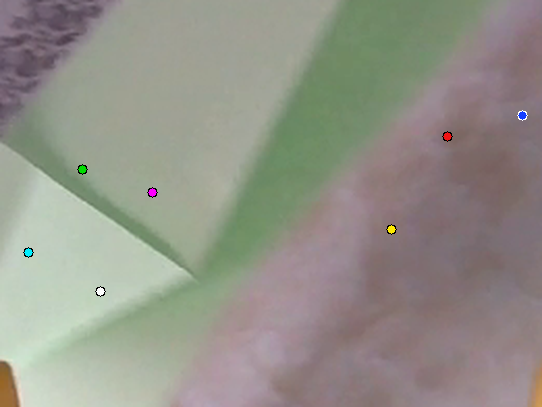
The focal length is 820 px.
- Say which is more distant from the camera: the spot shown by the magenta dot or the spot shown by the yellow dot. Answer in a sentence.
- Of the spot shown by the magenta dot and the spot shown by the yellow dot, the one with the larger depth is the spot shown by the yellow dot.
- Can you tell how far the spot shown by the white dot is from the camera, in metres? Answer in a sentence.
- The z-distance from the camera to the spot shown by the white dot is 0.149 m.
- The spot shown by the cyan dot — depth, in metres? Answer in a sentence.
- The depth of the spot shown by the cyan dot is 0.165 m.
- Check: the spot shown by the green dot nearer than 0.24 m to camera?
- yes
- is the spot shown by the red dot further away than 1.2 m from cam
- no
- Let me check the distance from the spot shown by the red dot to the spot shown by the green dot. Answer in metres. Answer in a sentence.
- From the spot shown by the red dot to the spot shown by the green dot it is 0.419 m.
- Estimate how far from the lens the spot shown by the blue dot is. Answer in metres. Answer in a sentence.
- Looking through the camera, the spot shown by the blue dot is about 0.500 m away.
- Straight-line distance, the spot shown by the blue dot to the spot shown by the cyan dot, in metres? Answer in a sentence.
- Between the spot shown by the blue dot and the spot shown by the cyan dot, the distance is 0.397 m.
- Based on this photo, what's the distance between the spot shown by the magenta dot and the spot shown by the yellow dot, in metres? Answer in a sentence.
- The spot shown by the magenta dot and the spot shown by the yellow dot are 0.406 m apart.
